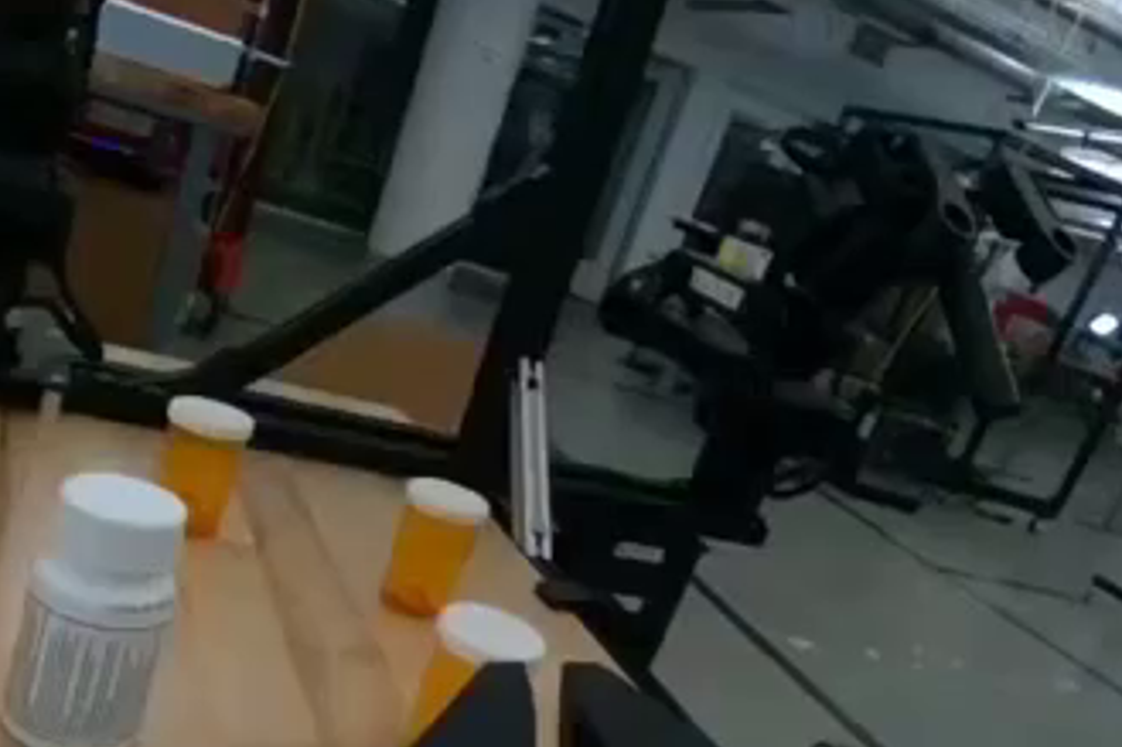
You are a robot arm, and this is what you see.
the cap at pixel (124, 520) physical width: 39 millimetres.
